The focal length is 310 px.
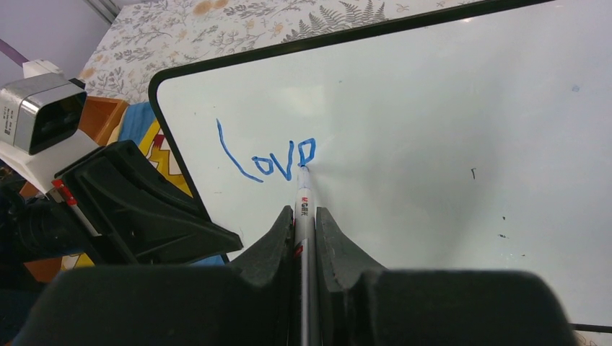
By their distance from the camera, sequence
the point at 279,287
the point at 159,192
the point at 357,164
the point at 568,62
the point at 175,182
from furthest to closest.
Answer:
the point at 175,182
the point at 159,192
the point at 357,164
the point at 568,62
the point at 279,287

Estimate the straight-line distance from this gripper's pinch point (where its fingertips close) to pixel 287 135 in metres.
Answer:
0.059

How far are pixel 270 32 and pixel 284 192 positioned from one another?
361 mm

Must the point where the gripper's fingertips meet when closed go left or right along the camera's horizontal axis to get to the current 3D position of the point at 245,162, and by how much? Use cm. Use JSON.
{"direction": "left", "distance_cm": 4.2}

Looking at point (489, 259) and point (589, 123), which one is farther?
point (489, 259)

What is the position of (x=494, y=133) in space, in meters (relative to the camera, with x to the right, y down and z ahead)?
(0.094, -0.022, 0.157)

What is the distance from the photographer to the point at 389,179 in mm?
185

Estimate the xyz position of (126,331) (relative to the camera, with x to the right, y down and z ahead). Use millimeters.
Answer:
(-17, 15, 29)

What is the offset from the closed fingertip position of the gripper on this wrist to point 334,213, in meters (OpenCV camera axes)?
(0.018, 0.007, 0.060)

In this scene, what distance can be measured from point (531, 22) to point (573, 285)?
0.524ft

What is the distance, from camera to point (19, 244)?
9.45 inches

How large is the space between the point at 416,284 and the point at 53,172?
25.5 cm

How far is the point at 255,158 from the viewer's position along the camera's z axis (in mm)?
203

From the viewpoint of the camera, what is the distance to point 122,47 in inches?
23.51

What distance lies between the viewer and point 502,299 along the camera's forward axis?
1.24 inches

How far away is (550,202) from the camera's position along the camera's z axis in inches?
6.56

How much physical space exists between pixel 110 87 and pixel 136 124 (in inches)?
7.16

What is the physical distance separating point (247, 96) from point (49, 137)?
13.9 cm

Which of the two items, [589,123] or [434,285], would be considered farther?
[589,123]

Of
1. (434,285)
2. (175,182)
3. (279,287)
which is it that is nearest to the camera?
(434,285)

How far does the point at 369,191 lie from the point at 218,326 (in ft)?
0.546

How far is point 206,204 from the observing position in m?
0.238

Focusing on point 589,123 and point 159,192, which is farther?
point 159,192

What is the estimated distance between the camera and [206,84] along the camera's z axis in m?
0.184

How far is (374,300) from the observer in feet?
0.121

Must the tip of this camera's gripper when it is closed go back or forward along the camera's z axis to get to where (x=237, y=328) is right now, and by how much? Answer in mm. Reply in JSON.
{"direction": "back", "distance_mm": 107}

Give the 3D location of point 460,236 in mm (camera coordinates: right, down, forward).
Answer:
(94, 37, 193)
